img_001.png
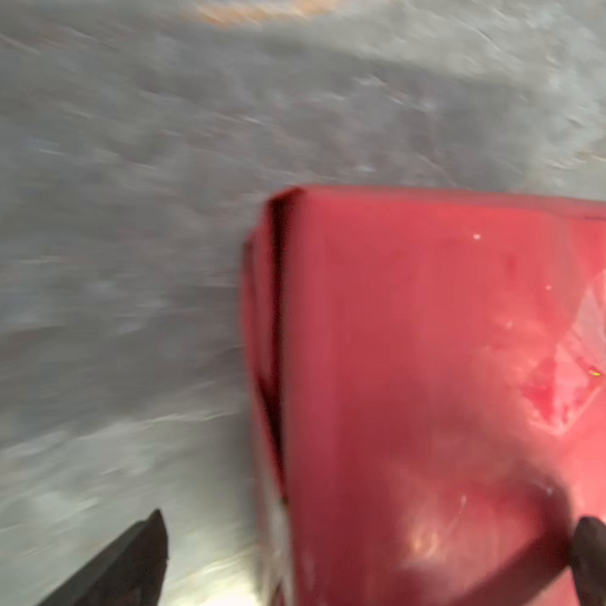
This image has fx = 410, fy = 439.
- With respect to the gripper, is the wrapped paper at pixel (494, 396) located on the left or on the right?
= right
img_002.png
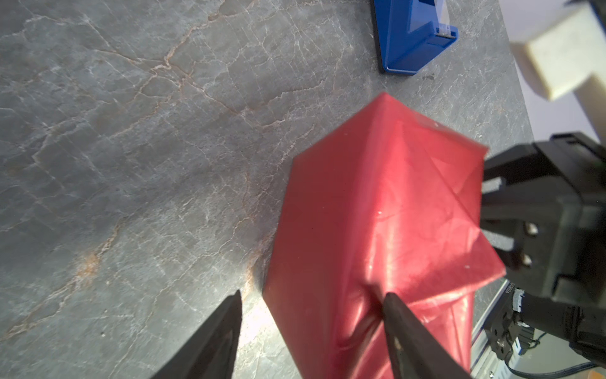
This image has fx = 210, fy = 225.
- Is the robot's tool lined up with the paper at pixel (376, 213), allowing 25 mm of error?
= no
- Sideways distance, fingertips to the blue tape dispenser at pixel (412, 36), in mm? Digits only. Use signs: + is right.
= 117
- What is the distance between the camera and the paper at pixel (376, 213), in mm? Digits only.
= 95
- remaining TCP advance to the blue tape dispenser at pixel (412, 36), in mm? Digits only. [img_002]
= 208
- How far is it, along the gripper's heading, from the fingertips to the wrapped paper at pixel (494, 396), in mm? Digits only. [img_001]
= 13
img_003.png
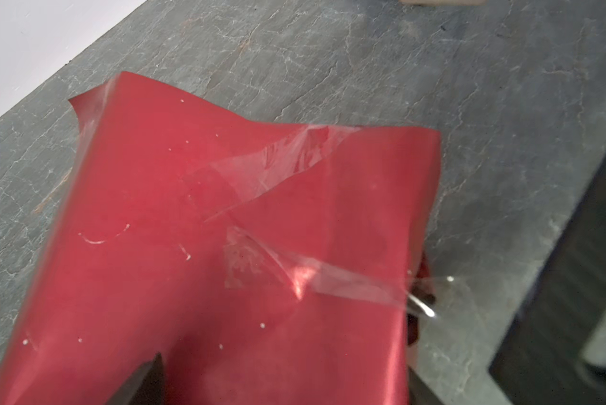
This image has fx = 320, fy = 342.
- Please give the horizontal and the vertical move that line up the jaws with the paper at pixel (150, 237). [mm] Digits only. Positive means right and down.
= [-43, -20]
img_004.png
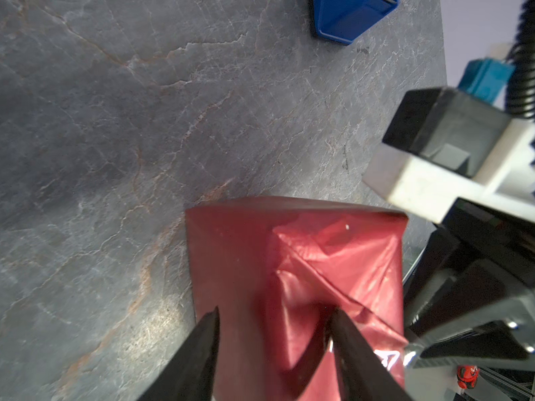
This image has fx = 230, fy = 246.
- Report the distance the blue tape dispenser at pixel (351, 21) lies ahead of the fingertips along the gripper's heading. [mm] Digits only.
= 210
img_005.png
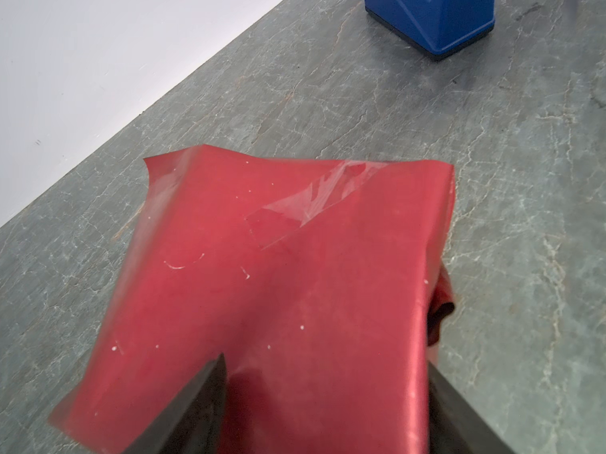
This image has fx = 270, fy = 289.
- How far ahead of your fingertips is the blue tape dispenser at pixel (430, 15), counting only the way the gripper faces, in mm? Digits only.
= 229
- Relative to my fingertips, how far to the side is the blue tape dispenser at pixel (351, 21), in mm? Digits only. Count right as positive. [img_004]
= 84
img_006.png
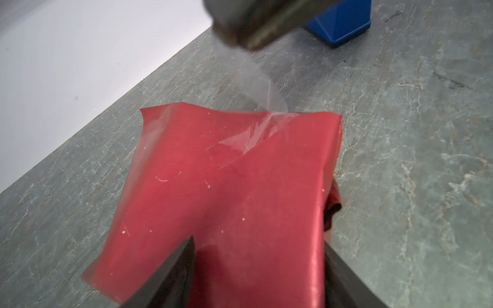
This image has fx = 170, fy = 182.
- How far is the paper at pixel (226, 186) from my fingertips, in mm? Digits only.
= 36
